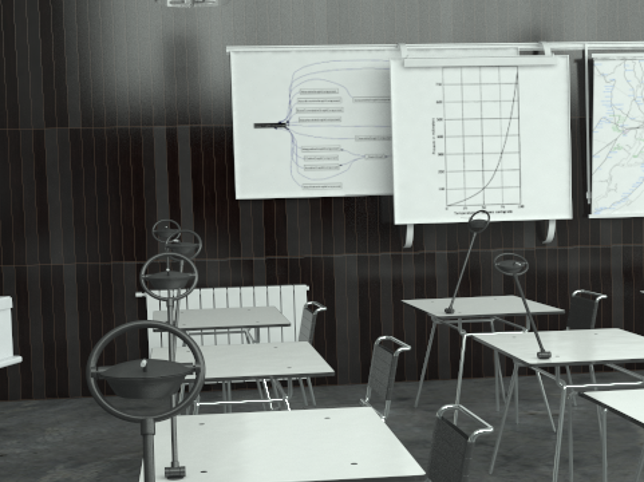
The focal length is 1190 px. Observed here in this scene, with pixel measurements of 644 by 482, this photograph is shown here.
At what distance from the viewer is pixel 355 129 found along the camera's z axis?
7833 mm

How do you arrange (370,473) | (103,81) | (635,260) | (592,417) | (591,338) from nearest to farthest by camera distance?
(370,473)
(591,338)
(592,417)
(103,81)
(635,260)

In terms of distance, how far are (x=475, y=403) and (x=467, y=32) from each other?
250cm

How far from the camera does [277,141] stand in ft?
25.5

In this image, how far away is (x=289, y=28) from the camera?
7.80m

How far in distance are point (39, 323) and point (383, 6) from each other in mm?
3066

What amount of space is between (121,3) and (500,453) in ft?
12.5

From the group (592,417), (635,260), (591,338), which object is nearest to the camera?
(591,338)

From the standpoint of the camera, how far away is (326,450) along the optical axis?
318 cm

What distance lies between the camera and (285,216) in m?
7.84

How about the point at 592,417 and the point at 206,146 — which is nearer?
the point at 592,417

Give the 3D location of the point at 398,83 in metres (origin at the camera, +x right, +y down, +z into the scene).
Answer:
(0.49, -1.02, 7.68)

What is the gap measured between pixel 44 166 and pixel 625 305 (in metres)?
4.02

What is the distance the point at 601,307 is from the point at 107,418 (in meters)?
3.43

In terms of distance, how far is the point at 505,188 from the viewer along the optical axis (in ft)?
25.6

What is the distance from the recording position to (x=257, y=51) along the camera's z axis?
774cm

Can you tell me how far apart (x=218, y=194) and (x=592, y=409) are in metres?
2.73

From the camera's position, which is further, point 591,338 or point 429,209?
point 429,209

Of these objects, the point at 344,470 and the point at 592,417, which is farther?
the point at 592,417

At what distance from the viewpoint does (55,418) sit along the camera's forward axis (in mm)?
7091

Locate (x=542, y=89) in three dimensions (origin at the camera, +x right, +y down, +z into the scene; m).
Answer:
(1.45, -1.00, 7.80)

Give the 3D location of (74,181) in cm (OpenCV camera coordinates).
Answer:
(-160, -38, 765)

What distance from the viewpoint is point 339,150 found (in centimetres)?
783
